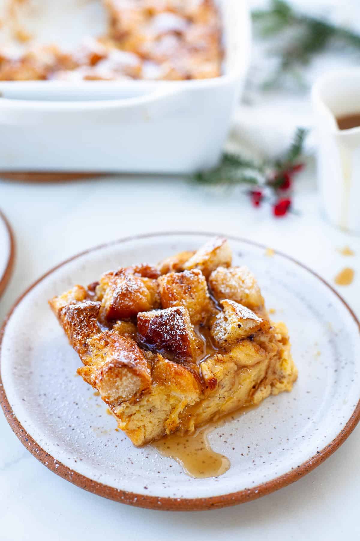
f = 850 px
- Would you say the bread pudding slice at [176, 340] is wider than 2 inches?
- Yes
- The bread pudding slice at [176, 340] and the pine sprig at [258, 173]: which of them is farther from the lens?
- The pine sprig
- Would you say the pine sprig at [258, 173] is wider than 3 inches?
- No
